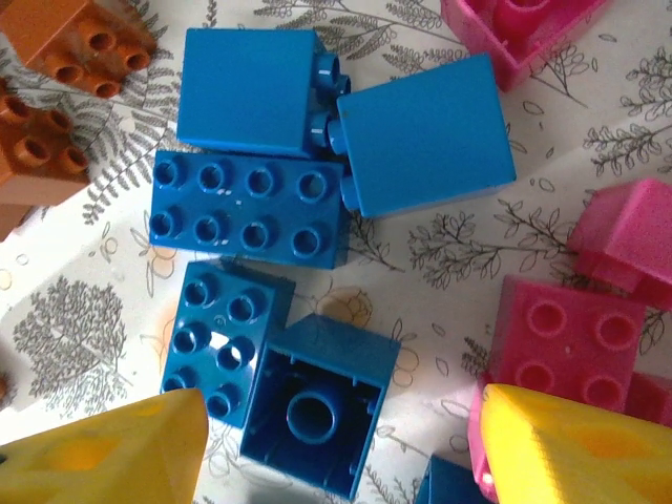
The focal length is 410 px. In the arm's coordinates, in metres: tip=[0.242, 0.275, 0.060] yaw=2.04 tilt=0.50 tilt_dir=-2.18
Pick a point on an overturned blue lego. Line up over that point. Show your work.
Overturned blue lego: at (315, 415)
Going straight down, the gripper lands at: (353, 393)
Offset right in the picture ~ -0.011 m
Offset up in the picture ~ -0.008 m
Picture right, in the arm's axes = (cos(yaw), sin(yaw)) = (cos(2.04), sin(2.04)) = (-0.452, 0.892)
Picture up, in the arm's axes = (-sin(yaw), cos(yaw)) = (-0.892, -0.452)
Move = offset right * picture right + offset up * picture up = -0.011 * (-0.452, 0.892) + (-0.008) * (-0.892, -0.452) = (0.012, -0.006) m
New position = tip + move = (0.242, 0.275) + (0.012, -0.006) = (0.254, 0.269) m
Length of the move = sqrt(0.012**2 + (-0.006)**2) = 0.013 m
Lined up to begin with (within 0.02 m)? 0.013 < 0.02, so yes
